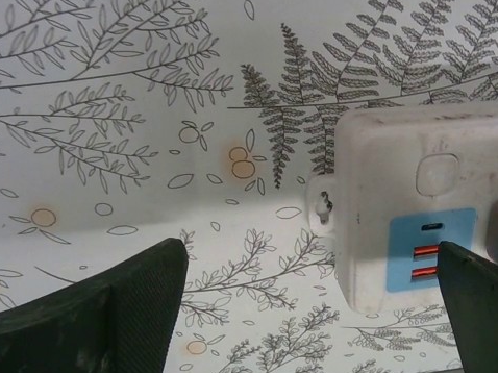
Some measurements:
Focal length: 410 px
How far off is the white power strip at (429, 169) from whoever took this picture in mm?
140 millimetres
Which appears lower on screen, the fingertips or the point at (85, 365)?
the point at (85, 365)
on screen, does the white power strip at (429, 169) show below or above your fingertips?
above
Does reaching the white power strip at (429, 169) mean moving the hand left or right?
right
